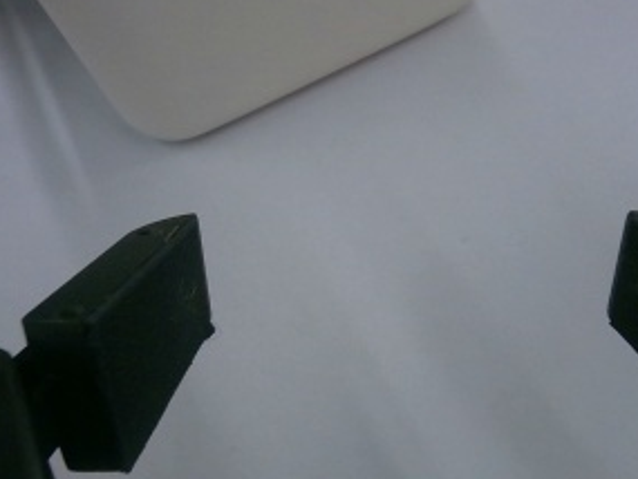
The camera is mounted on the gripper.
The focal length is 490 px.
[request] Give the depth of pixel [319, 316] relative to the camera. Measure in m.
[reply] ~0.23 m
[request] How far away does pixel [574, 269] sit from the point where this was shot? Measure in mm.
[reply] ~227 mm
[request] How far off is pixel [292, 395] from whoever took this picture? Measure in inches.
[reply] ~8 in
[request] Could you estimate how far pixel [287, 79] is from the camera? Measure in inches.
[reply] ~11 in
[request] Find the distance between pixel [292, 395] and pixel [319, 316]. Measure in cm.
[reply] ~4 cm
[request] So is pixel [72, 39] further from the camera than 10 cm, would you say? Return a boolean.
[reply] true
